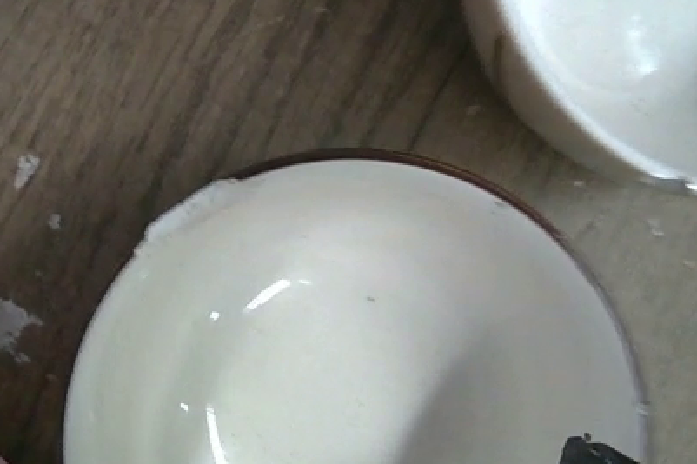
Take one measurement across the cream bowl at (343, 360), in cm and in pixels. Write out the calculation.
Real span ≈ 10.9 cm
Opposite edges: (68, 401), (642, 401)
Span in the image = 642 - 68 = 574 px
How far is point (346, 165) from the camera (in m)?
0.128
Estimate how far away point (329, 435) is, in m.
0.180
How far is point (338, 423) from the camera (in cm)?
18.0
